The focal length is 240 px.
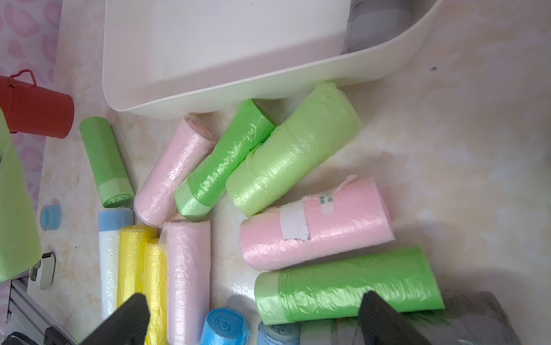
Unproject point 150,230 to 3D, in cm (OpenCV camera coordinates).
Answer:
(-17.3, 7.5, 30.6)

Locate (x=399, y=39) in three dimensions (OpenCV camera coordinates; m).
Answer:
(0.077, -0.078, 0.158)

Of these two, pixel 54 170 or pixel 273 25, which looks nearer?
pixel 273 25

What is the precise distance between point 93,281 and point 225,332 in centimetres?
31.8

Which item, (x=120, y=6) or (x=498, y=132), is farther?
(x=120, y=6)

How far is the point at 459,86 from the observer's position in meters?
0.212

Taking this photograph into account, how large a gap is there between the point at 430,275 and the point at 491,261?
0.058 meters

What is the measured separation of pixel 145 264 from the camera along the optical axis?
11.27 inches

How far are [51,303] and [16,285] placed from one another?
18.3 cm

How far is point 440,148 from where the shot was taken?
214 mm

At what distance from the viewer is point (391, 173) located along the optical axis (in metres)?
0.226

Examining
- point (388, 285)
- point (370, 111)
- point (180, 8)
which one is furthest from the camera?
point (180, 8)

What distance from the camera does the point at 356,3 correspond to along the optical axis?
0.204m

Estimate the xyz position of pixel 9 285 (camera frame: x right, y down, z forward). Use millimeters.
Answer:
(-677, 269, 527)

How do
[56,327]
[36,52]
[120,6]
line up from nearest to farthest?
[120,6] < [56,327] < [36,52]

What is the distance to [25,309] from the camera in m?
0.490

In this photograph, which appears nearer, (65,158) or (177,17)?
(177,17)

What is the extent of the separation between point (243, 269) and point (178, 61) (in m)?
0.284

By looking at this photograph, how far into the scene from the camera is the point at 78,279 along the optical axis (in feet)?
1.360

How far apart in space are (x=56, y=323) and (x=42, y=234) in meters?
0.181

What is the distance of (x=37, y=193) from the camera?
1.807ft

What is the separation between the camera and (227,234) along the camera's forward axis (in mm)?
290

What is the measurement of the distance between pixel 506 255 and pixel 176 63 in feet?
1.321
